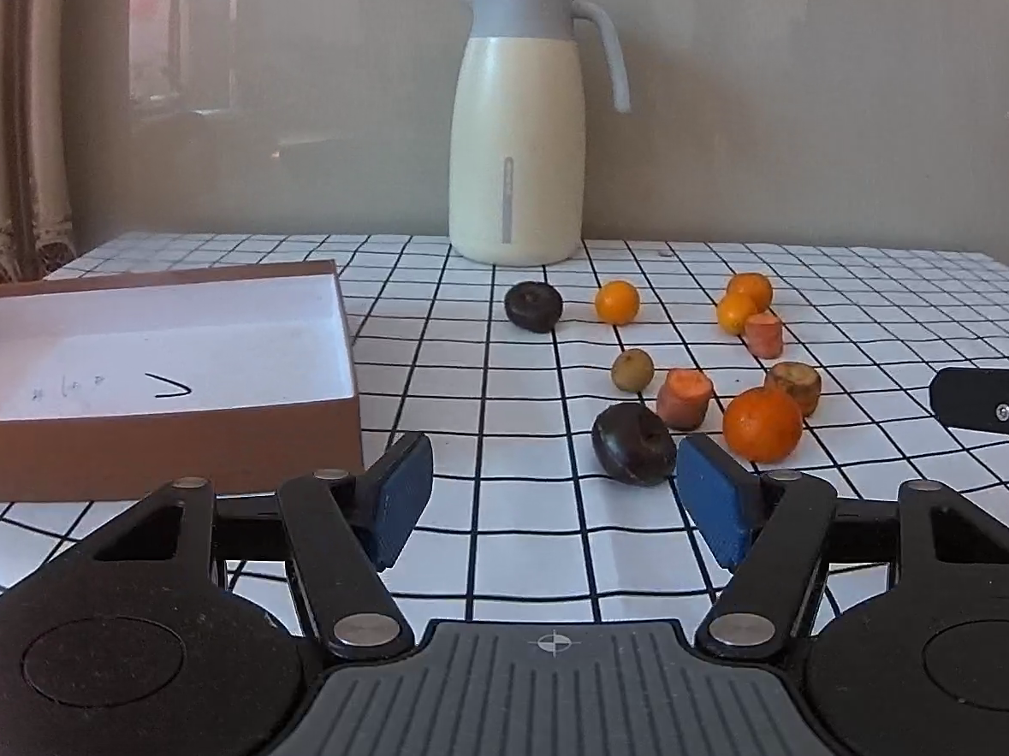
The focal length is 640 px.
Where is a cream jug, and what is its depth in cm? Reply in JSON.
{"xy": [518, 127], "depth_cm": 56.4}
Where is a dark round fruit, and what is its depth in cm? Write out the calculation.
Pixel: (632, 443)
Endpoints: (633, 403), (633, 485)
Size in pixels = 485 − 403 = 82 px
Actual size ≈ 4.0 cm
Distance = focal length × actual size / size in pixels = 640 × 4.0 / 82 = 31.2 cm
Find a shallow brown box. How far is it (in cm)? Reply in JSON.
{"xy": [127, 435], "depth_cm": 23.4}
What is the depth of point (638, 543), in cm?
25.7
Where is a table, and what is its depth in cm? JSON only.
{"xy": [940, 290], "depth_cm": 59.9}
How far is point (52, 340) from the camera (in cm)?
37.2
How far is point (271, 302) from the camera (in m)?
0.44
